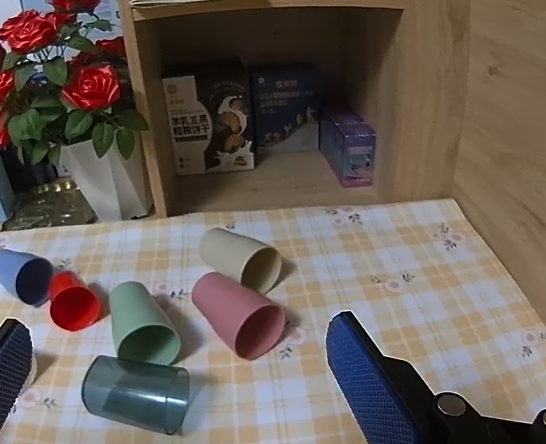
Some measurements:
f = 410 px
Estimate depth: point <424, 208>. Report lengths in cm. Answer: 71.6 cm.
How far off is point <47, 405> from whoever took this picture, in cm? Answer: 37.4 cm.
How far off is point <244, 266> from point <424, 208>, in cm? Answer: 39.1 cm.
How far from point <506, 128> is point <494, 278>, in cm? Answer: 22.2 cm.
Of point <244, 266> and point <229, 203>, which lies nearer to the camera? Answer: Point <244, 266>.
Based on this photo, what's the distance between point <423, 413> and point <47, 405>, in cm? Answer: 43.8 cm.
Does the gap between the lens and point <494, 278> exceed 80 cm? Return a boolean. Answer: False
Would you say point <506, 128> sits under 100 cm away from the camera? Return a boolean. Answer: True
